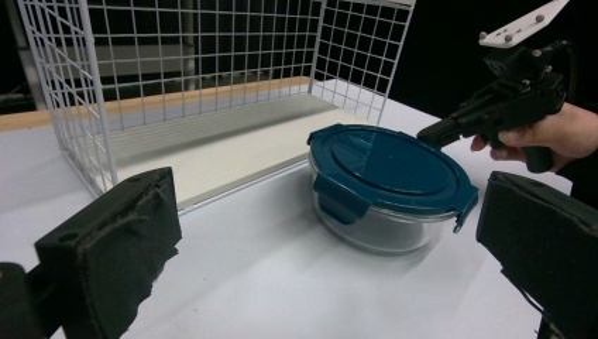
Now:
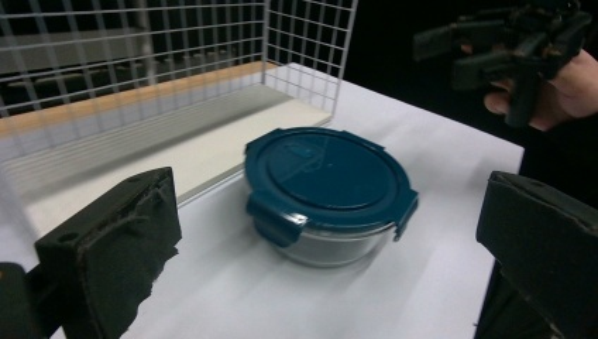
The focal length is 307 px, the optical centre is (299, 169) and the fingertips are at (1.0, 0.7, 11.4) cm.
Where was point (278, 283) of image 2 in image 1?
[335, 263]
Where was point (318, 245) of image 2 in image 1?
[381, 224]
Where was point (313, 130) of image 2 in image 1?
[371, 128]
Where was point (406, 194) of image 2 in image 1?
[467, 188]
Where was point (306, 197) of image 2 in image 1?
[372, 179]
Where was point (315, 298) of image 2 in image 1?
[370, 281]
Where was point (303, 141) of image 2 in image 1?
[363, 136]
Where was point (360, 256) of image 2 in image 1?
[417, 246]
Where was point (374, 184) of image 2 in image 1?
[434, 176]
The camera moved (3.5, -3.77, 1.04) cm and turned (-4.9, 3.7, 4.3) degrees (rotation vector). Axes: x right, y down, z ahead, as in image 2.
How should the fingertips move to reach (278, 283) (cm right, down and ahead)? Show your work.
In image 1: (335, 263)
Lens distortion: small
With the camera's turn undone = (335, 263) rotated by (4.9, -3.7, -4.3) degrees = (320, 232)
Shift in y = 232 - 283 = -51 px
Pixels from centre = 232 - 169 = 63 px
Depth = (focal length * move down - pixels from centre * move ahead) / shift = (307 * (-3.77) - 63 * 1.04) / (-51) = (-1157.39 - 65.52) / (-51) = -1222.91 / (-51) = 24.0 cm
Right of the camera = (x - centre x) * depth / focal length = (278 - 299) * 24.0 / 307 = -1.6 cm
Down from the camera = (y - centre y) * depth / focal length = (283 - 169) * 24.0 / 307 = 8.9 cm
From the fingertips = (right, down, depth) - fingertips = (-1.6, 8.9, 24.0) - (1.0, 0.7, 11.4) = (-2.6, 8.2, 12.6) cm
Would closing now pinch that exact spot? no
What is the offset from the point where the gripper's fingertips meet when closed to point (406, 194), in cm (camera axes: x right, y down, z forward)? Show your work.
In image 1: (467, 188)
Lens distortion: small
With the camera's turn undone = (467, 188) rotated by (4.9, -3.7, -4.3) degrees = (442, 150)
Shift in y = 150 - 194 = -44 px
Pixels from centre = 150 - 169 = -19 px
Depth = (focal length * move down - pixels from centre * move ahead) / shift = (307 * (-3.77) - (-19) * 1.04) / (-44) = (-1157.39 - (-19.76)) / (-44) = -1137.63 / (-44) = 25.9 cm
Right of the camera = (x - centre x) * depth / focal length = (406 - 299) * 25.9 / 307 = 9.0 cm
Down from the camera = (y - centre y) * depth / focal length = (194 - 169) * 25.9 / 307 = 2.1 cm
From the fingertips = (right, down, depth) - fingertips = (9.0, 2.1, 25.9) - (1.0, 0.7, 11.4) = (8.0, 1.4, 14.5) cm
Would closing now pinch that exact spot? no
